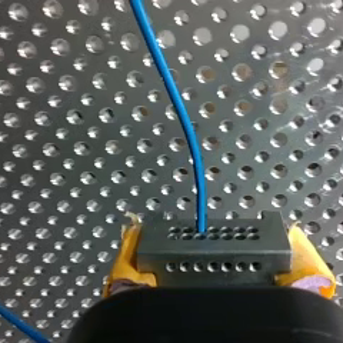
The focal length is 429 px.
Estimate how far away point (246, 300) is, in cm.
8.3
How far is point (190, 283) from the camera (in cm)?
12.0
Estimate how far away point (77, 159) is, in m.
0.27
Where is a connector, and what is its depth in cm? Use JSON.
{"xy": [213, 239], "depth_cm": 12.3}
